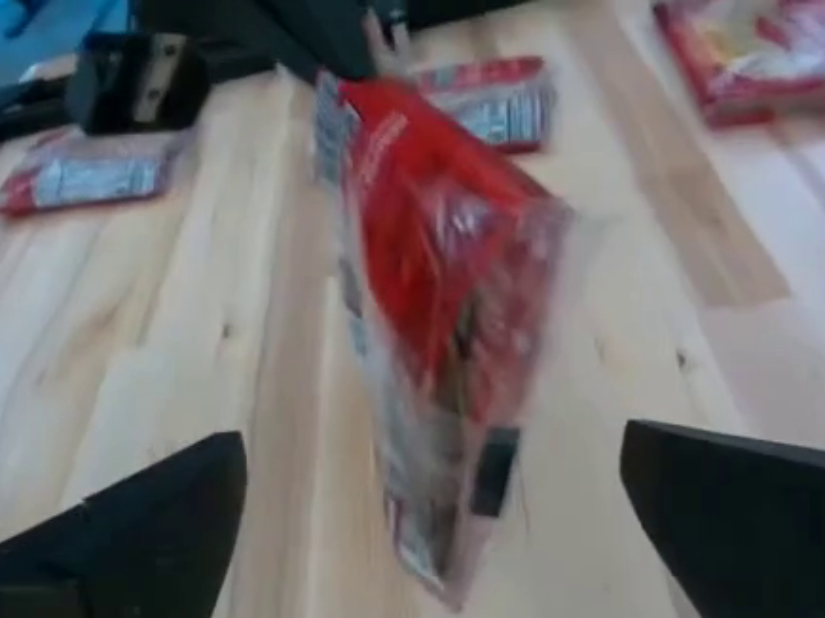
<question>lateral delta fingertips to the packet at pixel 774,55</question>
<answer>right: 228 mm</answer>
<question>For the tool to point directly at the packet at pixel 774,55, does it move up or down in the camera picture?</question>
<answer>up</answer>
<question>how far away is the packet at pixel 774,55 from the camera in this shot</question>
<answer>362 mm</answer>
